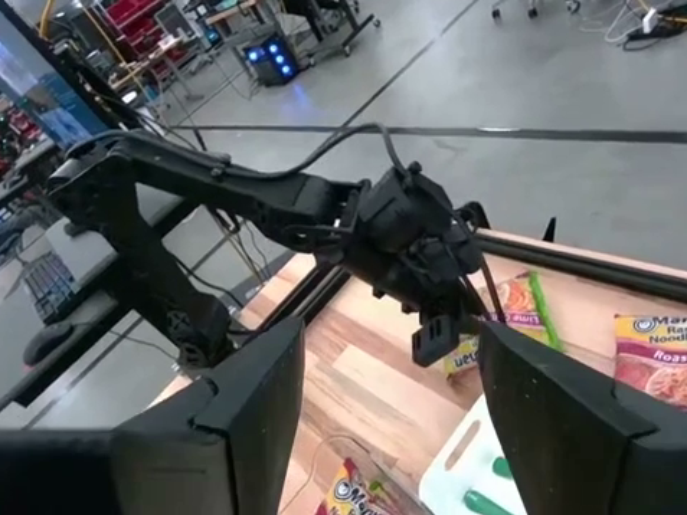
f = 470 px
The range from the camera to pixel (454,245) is 47 cm.
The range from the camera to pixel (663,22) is 243 cm.
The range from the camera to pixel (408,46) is 416 cm.
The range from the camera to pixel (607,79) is 240 cm.
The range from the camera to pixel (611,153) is 201 cm.
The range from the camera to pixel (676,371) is 42 cm.
